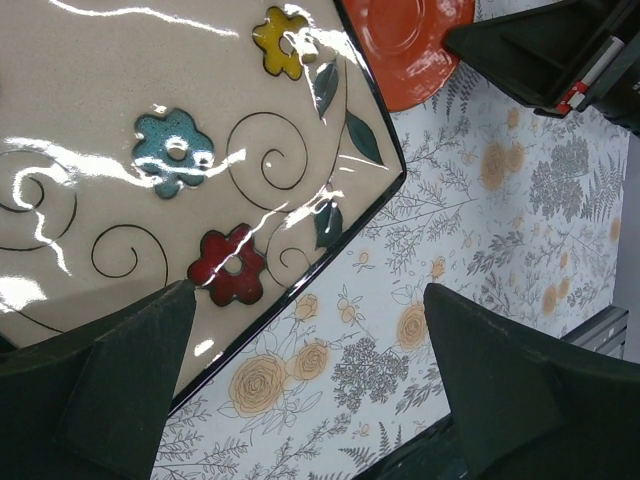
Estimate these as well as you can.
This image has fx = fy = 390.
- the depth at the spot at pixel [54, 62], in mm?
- 141 millimeters
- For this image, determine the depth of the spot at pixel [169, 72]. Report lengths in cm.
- 16.5 centimeters
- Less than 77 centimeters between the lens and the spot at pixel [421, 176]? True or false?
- True
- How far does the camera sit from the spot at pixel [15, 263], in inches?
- 5.4 inches
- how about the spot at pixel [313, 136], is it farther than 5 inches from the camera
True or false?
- True
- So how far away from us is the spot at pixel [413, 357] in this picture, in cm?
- 33.6 centimeters
